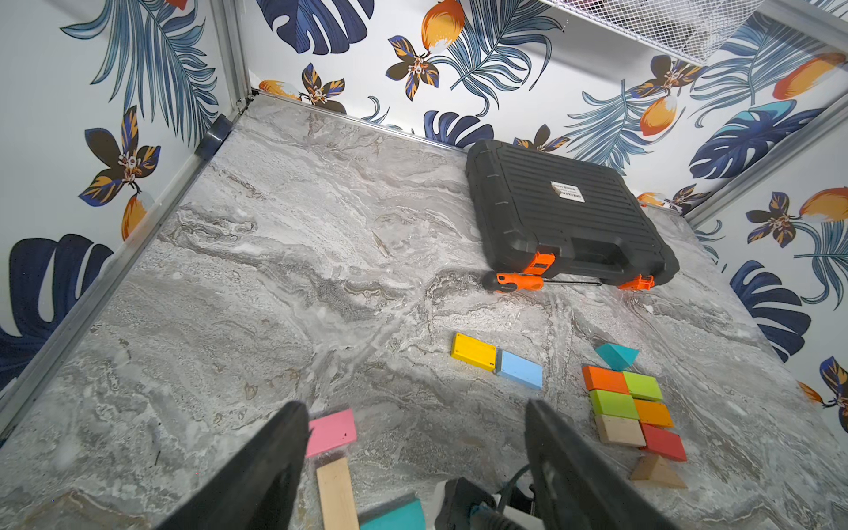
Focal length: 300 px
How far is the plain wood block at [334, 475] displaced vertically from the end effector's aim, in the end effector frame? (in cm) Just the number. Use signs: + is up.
-22.5

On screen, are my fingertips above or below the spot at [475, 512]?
above

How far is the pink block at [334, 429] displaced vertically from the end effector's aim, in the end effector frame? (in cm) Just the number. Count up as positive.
-20.5

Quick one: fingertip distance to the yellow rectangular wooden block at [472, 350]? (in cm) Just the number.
32.2

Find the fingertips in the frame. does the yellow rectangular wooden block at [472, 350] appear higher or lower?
higher

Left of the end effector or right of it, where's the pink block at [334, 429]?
left

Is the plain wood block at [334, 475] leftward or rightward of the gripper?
left

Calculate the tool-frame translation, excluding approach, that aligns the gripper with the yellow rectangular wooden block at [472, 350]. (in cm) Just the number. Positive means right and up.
7.4, -20.5

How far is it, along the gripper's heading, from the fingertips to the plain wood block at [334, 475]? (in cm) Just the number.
10.2

